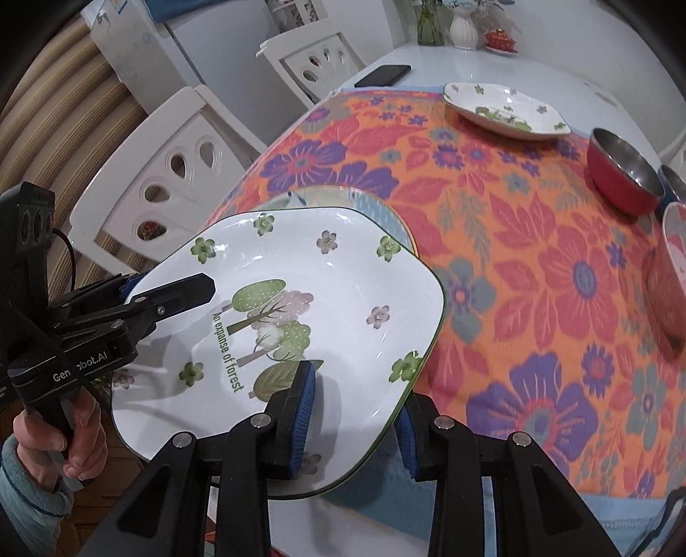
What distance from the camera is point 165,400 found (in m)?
0.127

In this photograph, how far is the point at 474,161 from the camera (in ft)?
0.786

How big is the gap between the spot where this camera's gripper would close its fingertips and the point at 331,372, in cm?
0.9

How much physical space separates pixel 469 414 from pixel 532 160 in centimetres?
29.3

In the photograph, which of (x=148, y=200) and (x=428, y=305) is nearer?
(x=428, y=305)

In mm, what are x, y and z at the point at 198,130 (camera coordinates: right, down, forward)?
(-266, -316, 348)

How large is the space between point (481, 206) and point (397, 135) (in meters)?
0.157

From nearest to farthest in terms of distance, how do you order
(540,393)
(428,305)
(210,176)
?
(428,305), (540,393), (210,176)

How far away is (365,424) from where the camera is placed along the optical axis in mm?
101

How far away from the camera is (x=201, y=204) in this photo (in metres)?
0.394

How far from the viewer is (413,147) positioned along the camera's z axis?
26.9 cm

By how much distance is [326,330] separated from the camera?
14.6 centimetres

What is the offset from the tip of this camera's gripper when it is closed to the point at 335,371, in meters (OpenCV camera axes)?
(-0.006, -0.002, 0.003)

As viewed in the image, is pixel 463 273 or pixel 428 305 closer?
pixel 428 305

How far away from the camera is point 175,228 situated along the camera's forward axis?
1.200 feet

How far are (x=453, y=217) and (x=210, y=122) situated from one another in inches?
18.19

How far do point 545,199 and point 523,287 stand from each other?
117 millimetres

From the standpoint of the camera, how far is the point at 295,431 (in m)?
0.077

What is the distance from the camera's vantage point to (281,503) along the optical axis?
0.167 meters

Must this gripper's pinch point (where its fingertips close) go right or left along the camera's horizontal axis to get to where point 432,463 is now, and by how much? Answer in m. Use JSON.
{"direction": "right", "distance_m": 0.024}

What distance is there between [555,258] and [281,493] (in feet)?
0.838

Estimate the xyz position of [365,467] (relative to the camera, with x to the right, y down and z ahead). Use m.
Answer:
(0.014, 0.114, 0.160)

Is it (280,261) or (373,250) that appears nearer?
(373,250)

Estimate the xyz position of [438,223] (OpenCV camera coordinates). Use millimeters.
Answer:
(83, -73, 219)

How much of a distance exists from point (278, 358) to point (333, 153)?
0.890 feet

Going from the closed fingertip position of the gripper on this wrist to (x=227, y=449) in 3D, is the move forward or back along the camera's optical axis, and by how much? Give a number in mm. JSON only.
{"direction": "back", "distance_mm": 68}

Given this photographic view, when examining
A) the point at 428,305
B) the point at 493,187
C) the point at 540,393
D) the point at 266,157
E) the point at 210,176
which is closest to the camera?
the point at 428,305
